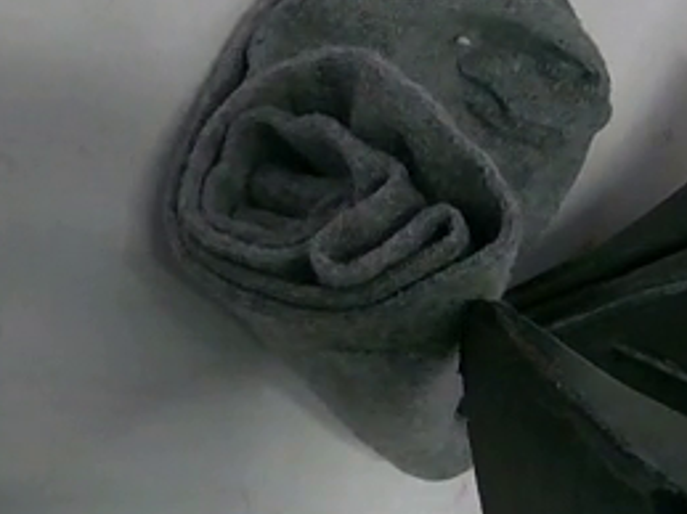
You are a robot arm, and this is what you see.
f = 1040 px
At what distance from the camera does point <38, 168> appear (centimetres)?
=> About 15.7 cm
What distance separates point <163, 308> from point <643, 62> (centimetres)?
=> About 14.8 cm
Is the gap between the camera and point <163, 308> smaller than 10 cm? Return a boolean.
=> False
